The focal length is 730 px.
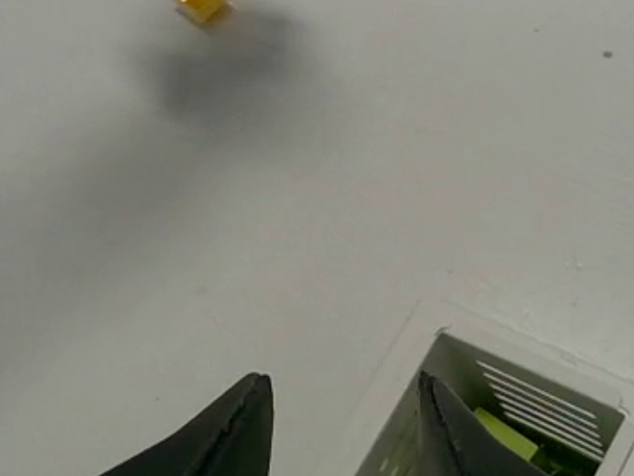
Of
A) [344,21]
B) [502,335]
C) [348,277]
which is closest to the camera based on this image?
[502,335]

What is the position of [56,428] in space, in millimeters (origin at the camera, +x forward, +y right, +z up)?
(495, -176, -129)

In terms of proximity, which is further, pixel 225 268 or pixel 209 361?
pixel 225 268

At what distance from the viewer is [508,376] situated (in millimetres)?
270

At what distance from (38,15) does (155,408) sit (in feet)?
1.593

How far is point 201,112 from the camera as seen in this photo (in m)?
0.603

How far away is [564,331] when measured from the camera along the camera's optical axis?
0.390m

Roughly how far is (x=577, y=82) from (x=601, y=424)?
285 mm

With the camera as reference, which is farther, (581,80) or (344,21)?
(344,21)

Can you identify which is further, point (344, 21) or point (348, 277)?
point (344, 21)

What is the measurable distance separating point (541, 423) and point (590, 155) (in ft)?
0.686

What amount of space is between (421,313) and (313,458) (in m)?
0.164

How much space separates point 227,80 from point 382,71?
5.30 inches

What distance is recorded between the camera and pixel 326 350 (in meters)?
0.443

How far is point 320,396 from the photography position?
428 millimetres

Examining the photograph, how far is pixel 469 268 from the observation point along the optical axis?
0.433 meters

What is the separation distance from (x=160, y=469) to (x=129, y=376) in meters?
0.420

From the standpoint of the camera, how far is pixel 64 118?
671mm

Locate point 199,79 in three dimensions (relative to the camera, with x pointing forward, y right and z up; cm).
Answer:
(62.5, -9.5, 13.0)

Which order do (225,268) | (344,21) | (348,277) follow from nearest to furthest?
(348,277) < (225,268) < (344,21)

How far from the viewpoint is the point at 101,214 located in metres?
0.587

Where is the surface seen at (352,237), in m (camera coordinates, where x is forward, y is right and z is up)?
(0.481, 0.024, 0.000)

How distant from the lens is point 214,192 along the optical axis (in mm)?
551
